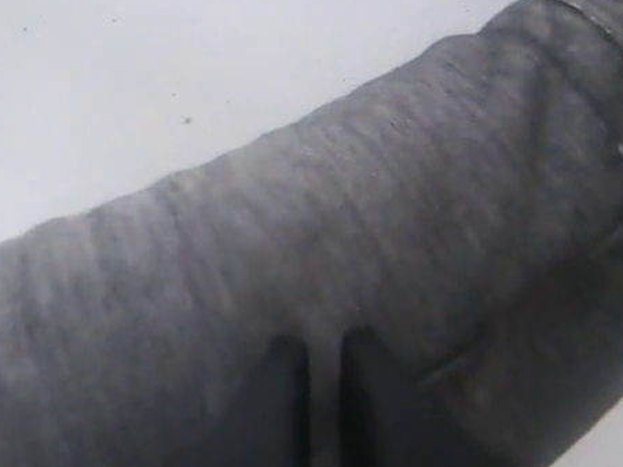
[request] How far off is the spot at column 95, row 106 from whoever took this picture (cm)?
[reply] 57.7 centimeters
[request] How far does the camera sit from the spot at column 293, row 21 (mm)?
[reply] 556 millimeters
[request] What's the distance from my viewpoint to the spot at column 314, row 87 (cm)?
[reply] 55.8 centimeters
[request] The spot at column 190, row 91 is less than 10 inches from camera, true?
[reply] No
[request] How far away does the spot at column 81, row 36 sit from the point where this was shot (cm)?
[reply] 57.0 centimeters
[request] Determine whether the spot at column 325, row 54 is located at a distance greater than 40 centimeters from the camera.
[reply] Yes
